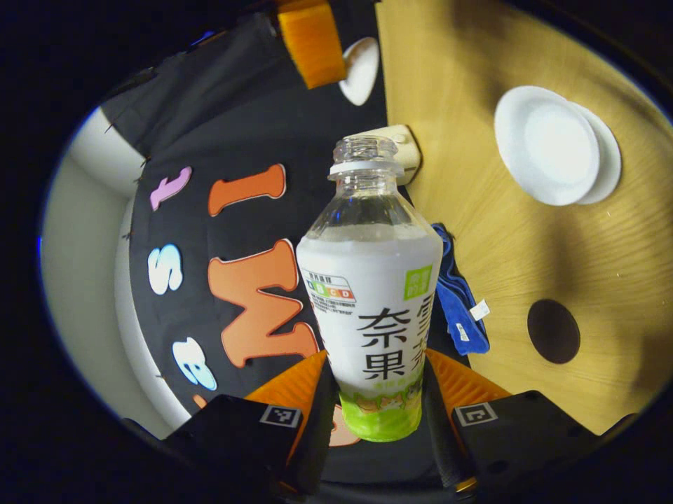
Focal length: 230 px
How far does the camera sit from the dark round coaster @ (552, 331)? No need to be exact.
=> In this image, the depth of the dark round coaster @ (552, 331) is roughly 14 cm.
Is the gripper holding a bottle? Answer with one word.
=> Yes
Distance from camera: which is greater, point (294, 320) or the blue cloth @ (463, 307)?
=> Comparing the blue cloth @ (463, 307) and point (294, 320), the more distant object is point (294, 320).
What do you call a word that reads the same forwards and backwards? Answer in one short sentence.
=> It is called a palindrome.
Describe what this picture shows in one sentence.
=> A gripper with orange and black fingers holds an open plastic bottle with a white and green label beside a wooden table with white dishes, a blue cloth and a dark round disc, with large colorful letters on a black backdrop.
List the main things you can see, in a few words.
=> Bottle, white dishes, blue cloth, dark round disc, colorful letters, gripper fingers
